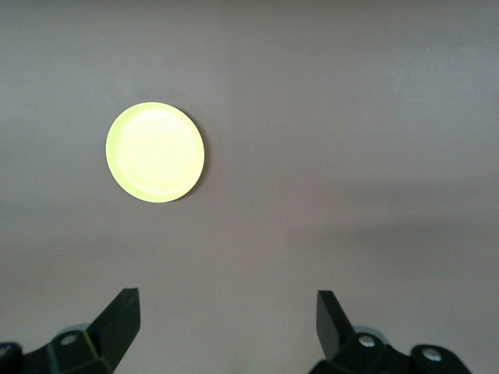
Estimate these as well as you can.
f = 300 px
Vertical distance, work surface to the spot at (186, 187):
1.5 cm
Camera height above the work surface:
56.4 cm
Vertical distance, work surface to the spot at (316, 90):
0.0 cm
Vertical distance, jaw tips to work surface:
41.3 cm
